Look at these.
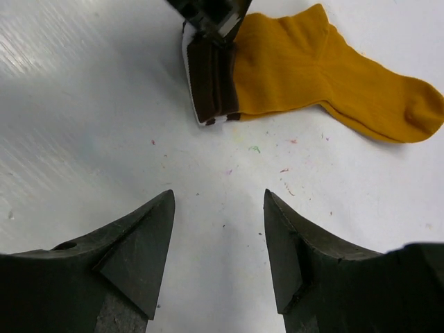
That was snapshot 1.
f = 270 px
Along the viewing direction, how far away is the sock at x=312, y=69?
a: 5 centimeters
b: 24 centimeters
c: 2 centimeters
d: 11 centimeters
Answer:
b: 24 centimeters
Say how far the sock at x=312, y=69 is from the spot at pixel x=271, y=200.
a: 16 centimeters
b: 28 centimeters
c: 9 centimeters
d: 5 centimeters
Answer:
a: 16 centimeters
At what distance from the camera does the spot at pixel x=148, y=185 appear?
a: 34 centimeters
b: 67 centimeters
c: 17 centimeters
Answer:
c: 17 centimeters
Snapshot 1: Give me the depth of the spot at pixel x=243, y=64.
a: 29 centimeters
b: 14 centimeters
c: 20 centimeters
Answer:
c: 20 centimeters
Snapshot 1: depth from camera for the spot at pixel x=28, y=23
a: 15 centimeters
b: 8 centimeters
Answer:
a: 15 centimeters
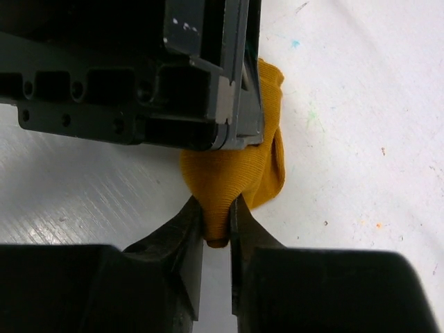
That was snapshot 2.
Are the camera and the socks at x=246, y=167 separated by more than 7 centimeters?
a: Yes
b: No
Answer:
a: Yes
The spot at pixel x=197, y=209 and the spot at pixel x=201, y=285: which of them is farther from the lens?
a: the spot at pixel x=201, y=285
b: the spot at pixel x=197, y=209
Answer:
a: the spot at pixel x=201, y=285
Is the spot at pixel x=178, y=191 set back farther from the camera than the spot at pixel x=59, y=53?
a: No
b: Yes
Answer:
b: Yes
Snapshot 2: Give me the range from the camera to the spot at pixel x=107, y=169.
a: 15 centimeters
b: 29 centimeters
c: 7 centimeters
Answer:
a: 15 centimeters
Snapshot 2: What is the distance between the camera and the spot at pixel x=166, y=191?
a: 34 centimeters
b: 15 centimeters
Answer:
b: 15 centimeters
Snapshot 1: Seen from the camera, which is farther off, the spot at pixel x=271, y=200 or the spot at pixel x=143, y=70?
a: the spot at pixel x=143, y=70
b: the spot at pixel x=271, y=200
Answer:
a: the spot at pixel x=143, y=70
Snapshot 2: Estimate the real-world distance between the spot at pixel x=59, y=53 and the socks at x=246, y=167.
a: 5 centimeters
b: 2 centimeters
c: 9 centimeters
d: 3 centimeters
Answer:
c: 9 centimeters
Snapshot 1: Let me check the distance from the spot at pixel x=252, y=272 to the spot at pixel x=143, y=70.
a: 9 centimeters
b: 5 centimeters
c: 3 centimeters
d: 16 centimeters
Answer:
d: 16 centimeters
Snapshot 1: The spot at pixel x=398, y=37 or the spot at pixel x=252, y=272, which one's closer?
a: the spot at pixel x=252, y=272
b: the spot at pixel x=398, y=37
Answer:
a: the spot at pixel x=252, y=272
